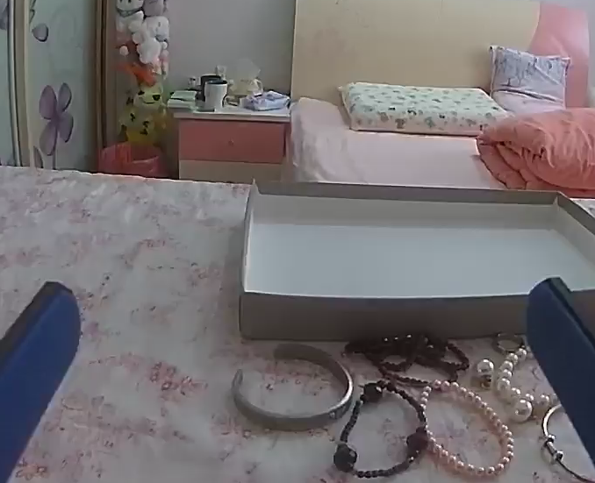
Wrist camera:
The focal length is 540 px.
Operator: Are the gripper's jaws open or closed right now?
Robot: The gripper is open, with its two jaws wide apart.
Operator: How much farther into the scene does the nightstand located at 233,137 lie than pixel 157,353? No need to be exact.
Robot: 183 centimeters
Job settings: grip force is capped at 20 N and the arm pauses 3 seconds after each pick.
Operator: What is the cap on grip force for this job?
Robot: 20 N
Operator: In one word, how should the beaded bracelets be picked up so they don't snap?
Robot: Gently
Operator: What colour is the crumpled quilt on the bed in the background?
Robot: The quilt is a coral pink colour.
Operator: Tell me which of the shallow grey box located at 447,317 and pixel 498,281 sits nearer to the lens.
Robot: the shallow grey box located at 447,317
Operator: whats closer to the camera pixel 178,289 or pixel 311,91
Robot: pixel 178,289
